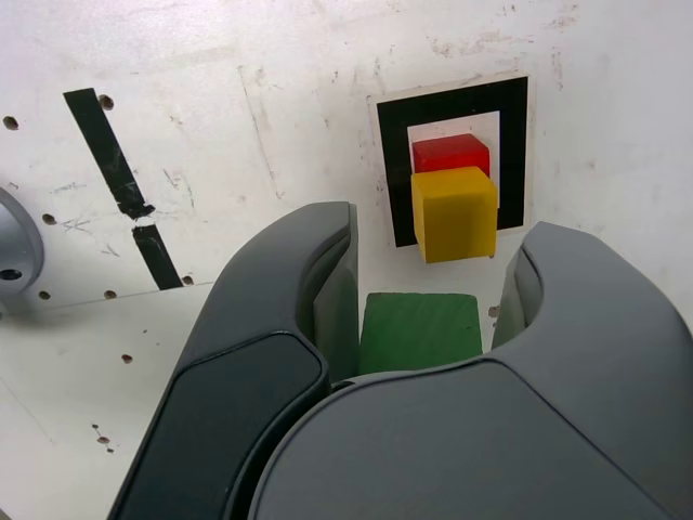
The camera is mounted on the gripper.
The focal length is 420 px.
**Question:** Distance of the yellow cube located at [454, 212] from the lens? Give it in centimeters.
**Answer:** Approximately 22.7 cm.

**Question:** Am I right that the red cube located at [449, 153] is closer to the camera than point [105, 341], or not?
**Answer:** Yes.

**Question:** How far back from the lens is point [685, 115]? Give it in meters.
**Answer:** Approximately 0.277 m.

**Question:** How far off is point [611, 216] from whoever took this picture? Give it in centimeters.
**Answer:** Approximately 31.2 cm.

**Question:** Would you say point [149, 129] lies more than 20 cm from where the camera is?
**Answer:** Yes.

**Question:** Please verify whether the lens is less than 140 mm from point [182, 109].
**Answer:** No.

